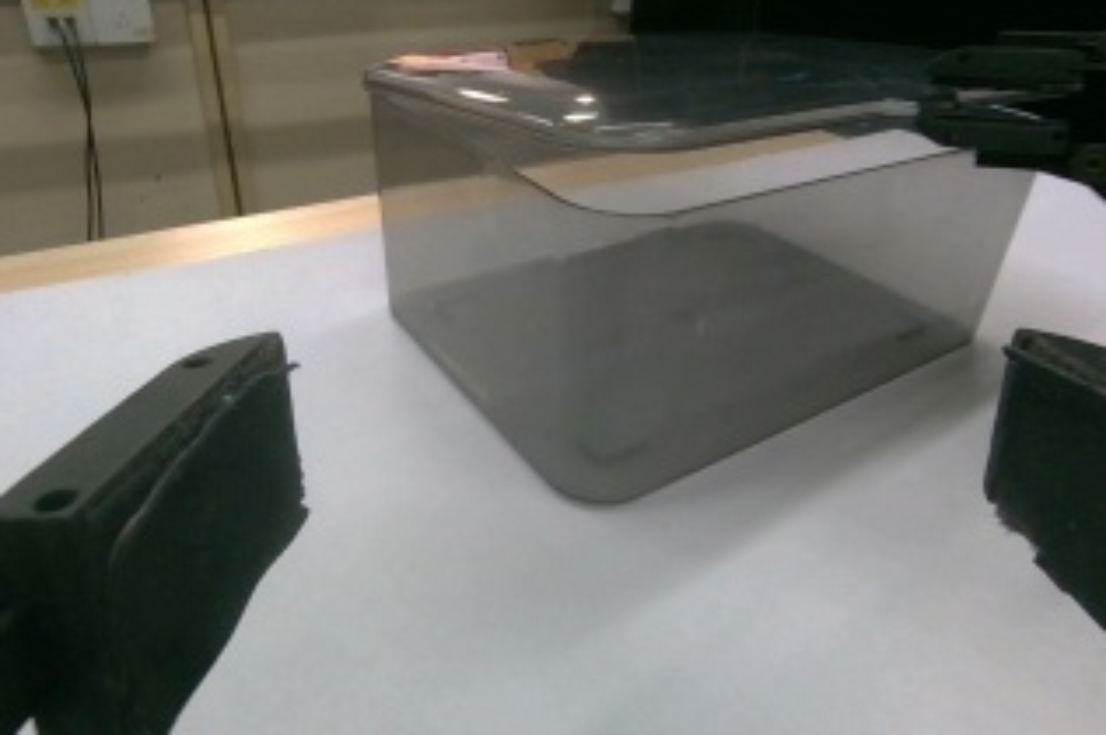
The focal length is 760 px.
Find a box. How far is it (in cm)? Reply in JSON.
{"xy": [694, 250], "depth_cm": 20.3}
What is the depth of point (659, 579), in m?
0.21
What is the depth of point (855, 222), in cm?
23.9
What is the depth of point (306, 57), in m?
1.42
